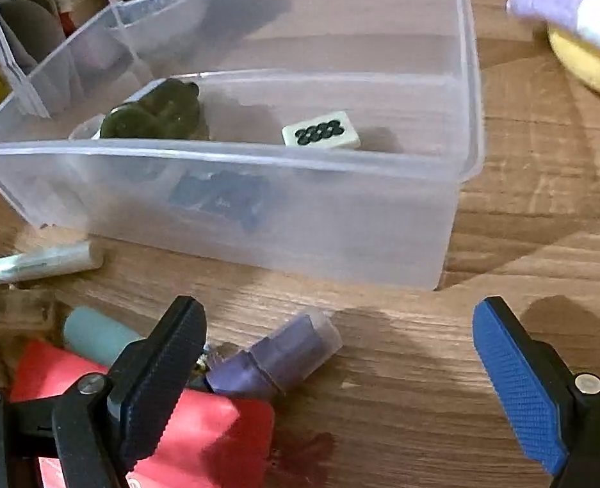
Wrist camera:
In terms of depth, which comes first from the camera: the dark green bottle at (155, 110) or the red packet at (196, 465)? The red packet.
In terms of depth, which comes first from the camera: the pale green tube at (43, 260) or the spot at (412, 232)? The spot at (412, 232).
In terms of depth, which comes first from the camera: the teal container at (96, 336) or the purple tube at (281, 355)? The purple tube.
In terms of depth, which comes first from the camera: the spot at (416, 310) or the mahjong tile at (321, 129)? The spot at (416, 310).
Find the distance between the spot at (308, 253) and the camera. 0.150m, roughly.
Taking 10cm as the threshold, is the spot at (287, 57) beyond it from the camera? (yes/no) Yes
